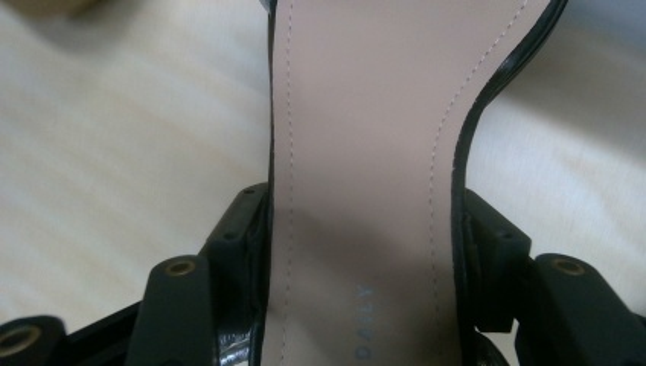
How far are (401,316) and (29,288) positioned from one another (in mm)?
201

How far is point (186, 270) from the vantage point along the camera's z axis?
0.215 ft

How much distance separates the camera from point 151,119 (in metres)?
0.166

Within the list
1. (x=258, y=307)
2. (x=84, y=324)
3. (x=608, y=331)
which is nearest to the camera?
(x=608, y=331)

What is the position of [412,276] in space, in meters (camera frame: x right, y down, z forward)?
(0.022, 0.022, 0.079)

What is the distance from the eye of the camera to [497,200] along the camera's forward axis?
0.140 meters

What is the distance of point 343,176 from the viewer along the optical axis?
0.270ft

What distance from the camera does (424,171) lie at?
0.080m

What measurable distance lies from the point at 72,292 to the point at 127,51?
0.421 ft

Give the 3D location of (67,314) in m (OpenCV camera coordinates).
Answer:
(-0.132, 0.068, 0.171)

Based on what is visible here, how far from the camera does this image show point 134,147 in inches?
6.58

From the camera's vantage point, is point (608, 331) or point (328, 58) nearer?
point (608, 331)

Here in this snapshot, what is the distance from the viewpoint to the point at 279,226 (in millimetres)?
83

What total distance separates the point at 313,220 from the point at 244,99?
0.319ft

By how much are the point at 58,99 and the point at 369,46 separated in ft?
0.583

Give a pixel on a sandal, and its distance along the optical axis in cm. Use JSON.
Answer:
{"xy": [366, 153], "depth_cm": 8.2}

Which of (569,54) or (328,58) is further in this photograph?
(569,54)

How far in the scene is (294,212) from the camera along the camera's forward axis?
0.083 metres
